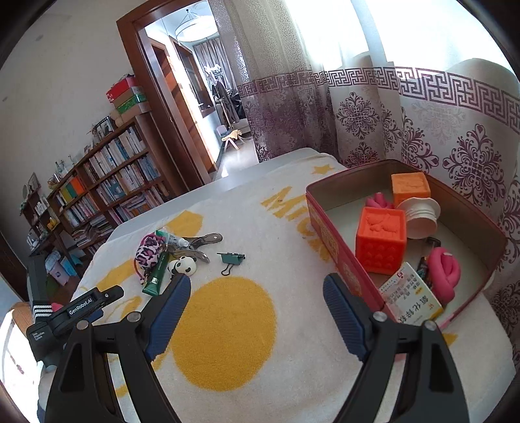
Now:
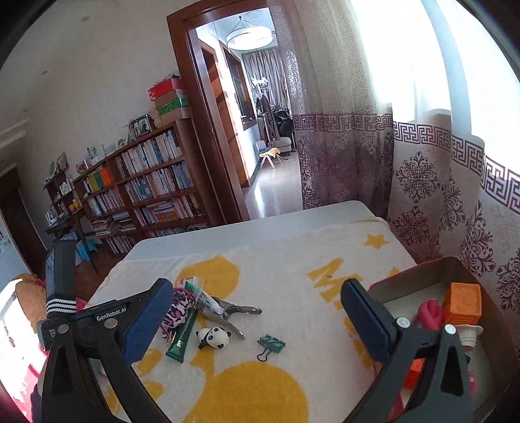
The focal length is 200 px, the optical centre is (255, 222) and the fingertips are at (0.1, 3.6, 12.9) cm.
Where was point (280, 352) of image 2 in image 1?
[241, 263]
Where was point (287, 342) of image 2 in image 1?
[246, 255]
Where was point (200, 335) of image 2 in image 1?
[170, 267]
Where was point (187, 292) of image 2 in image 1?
[158, 236]
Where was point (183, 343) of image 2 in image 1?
[158, 280]
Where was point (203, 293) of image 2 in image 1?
[172, 235]
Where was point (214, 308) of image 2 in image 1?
[181, 242]
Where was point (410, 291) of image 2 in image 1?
[358, 195]
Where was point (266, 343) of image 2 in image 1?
[228, 258]
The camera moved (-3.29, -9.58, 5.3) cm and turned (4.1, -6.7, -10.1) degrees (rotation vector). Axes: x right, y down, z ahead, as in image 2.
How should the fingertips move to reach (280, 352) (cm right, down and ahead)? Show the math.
Match in image 1: (241, 263)
Lens distortion: too large to triangulate
Depth: about 22.4 cm
Right of the camera: about 3.4 cm
Down from the camera: about 17.4 cm
Offset = (right, down, depth) - fingertips = (3.4, 17.4, 22.4) - (0.1, 3.6, 12.9) = (3.3, 13.8, 9.5) cm
If I closed now, would that point be between the fingertips? no
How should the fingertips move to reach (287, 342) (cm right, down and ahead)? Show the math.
Match in image 1: (246, 255)
Lens distortion: too large to triangulate
Depth: about 23.6 cm
Right of the camera: about 4.3 cm
Down from the camera: about 16.5 cm
Offset = (right, down, depth) - fingertips = (4.3, 16.5, 23.6) - (0.1, 3.6, 12.9) = (4.2, 12.9, 10.7) cm
If I closed now, would that point be between the fingertips? no
